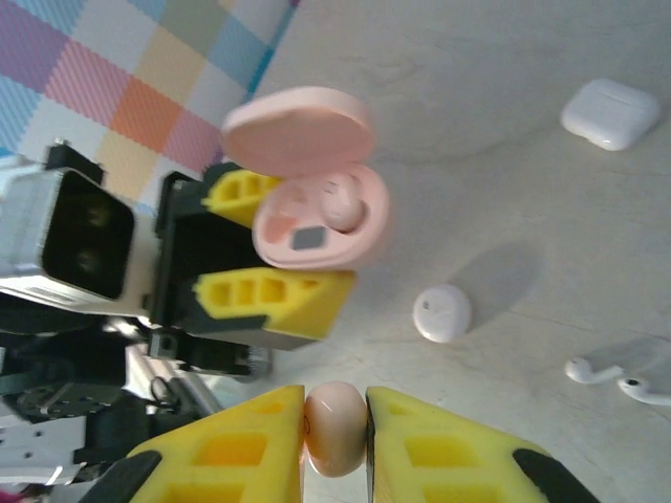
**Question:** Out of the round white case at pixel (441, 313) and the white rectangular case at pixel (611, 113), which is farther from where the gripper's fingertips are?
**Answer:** the white rectangular case

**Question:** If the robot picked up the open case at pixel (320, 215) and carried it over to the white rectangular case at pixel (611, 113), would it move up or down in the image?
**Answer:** up

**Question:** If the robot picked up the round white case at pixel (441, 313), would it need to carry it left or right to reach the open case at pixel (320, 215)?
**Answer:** left

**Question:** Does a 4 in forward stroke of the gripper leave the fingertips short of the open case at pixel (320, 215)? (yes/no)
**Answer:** no

